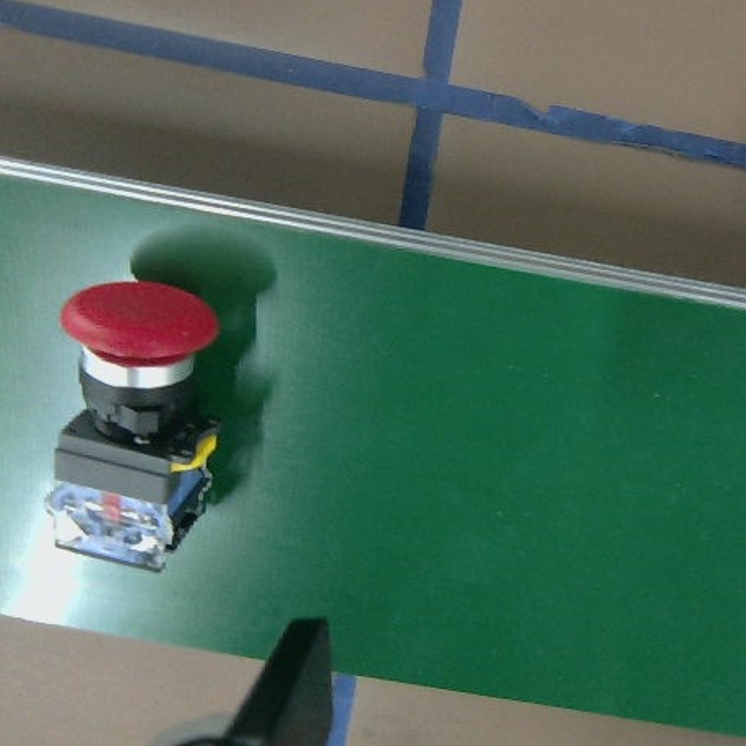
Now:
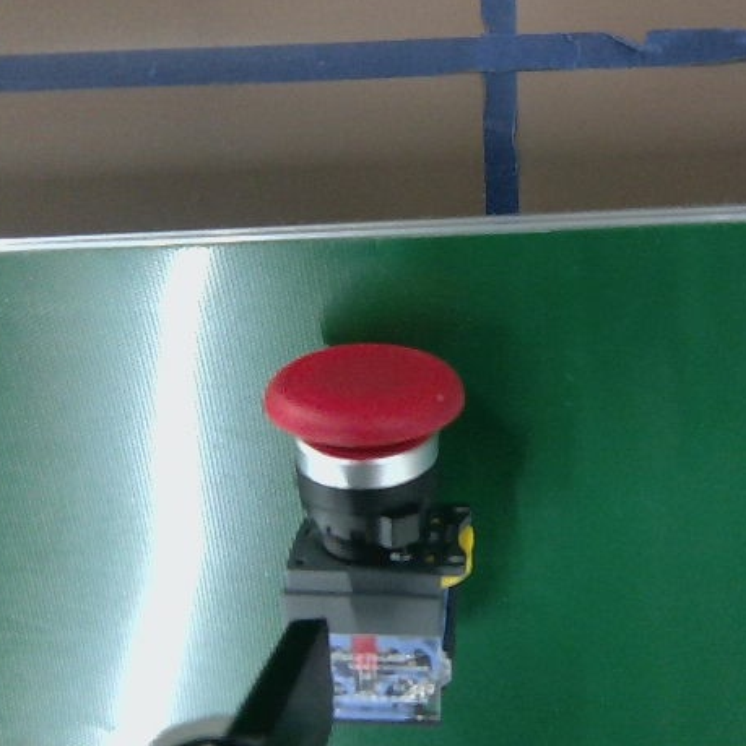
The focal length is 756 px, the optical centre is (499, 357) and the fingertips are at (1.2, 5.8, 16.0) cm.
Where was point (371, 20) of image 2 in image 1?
[336, 47]
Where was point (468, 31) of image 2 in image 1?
[411, 73]
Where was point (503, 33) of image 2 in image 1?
[437, 80]
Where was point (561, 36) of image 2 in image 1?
[482, 93]
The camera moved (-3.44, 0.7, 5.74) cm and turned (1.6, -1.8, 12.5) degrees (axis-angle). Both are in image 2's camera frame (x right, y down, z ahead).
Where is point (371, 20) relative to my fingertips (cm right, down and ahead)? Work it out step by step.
Match in image 1: (336, 47)
Lens distortion: small
With the camera's turn undone = (336, 47) rotated by (-1.6, 1.8, -12.5) degrees = (302, 113)
Shift in y = 113 - 20 = 93 px
Pixels from centre = 113 - 357 = -244 px
Depth = (focal length * move down - pixels from centre * move ahead) / shift = (756 * 0.7 - (-244) * 5.74) / 93 = (529.2 - (-1400.56)) / 93 = 1929.76 / 93 = 20.8 cm
Right of the camera = (x - centre x) * depth / focal length = (371 - 499) * 20.8 / 756 = -3.5 cm
Down from the camera = (y - centre y) * depth / focal length = (20 - 357) * 20.8 / 756 = -9.3 cm
Offset = (right, down, depth) - fingertips = (-3.5, -9.3, 20.8) - (1.2, 5.8, 16.0) = (-4.7, -15.1, 4.8) cm
If I closed now, would that point be between the fingertips? no
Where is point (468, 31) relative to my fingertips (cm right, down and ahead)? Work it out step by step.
Match in image 1: (411, 73)
Lens distortion: small
With the camera's turn undone = (411, 73) rotated by (-1.6, 1.8, -12.5) degrees = (379, 121)
Shift in y = 121 - 31 = 90 px
Pixels from centre = 121 - 357 = -236 px
Depth = (focal length * move down - pixels from centre * move ahead) / shift = (756 * 0.7 - (-236) * 5.74) / 90 = (529.2 - (-1354.64)) / 90 = 1883.84 / 90 = 20.9 cm
Right of the camera = (x - centre x) * depth / focal length = (468 - 499) * 20.9 / 756 = -0.9 cm
Down from the camera = (y - centre y) * depth / focal length = (31 - 357) * 20.9 / 756 = -9.0 cm
Offset = (right, down, depth) - fingertips = (-0.9, -9.0, 20.9) - (1.2, 5.8, 16.0) = (-2.1, -14.8, 4.9) cm
If I closed now, would that point be between the fingertips? no
